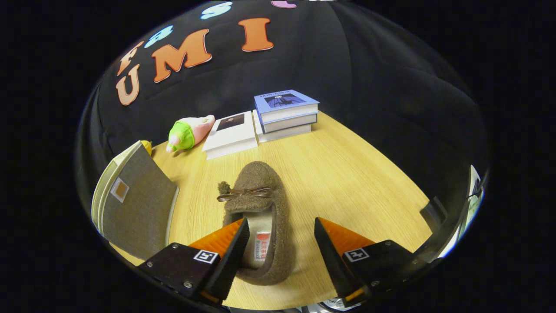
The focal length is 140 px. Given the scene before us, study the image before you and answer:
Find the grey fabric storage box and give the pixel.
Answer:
(130,209)

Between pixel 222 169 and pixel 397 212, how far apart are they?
394 mm

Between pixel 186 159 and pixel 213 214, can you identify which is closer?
pixel 213 214

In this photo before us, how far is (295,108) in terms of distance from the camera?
0.34m

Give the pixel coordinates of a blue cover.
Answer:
(277,102)

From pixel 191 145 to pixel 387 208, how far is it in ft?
1.92

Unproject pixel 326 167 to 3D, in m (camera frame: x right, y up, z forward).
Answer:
(0.092, -0.012, 0.287)

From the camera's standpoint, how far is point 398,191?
0.634 ft

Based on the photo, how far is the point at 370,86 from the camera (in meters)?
0.54

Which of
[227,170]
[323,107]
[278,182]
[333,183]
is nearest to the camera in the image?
[278,182]

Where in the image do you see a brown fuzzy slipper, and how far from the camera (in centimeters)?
(259, 204), 15.8 centimeters

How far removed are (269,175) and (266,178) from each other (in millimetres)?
10

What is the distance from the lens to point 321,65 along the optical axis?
22.30 inches

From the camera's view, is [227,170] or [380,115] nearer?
[227,170]

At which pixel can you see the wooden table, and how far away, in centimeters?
(348, 182), 24.4 centimeters

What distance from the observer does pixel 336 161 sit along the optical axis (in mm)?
296

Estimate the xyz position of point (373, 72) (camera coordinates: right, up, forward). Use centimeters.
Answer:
(46.1, 51.8, 46.1)

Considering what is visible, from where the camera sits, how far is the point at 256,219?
174 millimetres

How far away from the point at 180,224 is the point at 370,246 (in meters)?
0.32

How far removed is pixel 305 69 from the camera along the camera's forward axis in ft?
1.98

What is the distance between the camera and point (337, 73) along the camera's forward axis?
582 mm

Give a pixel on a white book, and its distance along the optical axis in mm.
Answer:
(230, 132), 418 mm
